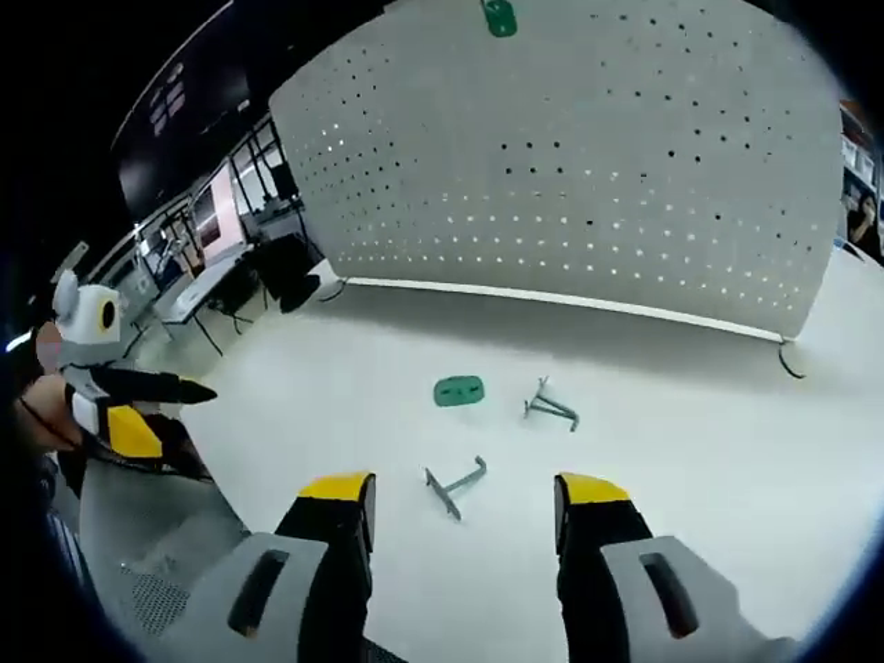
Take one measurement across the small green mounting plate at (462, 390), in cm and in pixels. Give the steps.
Real size ≈ 4.3 cm
Opposite edges: (435, 393), (483, 388)
Size in the image = √((483 − 435)² + (393 − 388)²) = 48 px
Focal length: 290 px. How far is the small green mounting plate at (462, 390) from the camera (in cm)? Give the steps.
Distance from the camera = focal length × real size ÷ size in the image = 290 × 4.3 ÷ 48 = 26.0 cm
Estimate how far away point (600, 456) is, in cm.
18.5
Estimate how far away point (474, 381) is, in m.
0.254
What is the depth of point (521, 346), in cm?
28.7
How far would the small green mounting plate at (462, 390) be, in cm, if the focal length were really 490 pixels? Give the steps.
Distance from the camera = focal length × real size ÷ size in the image = 490 × 4.3 ÷ 48 = 43.9 cm
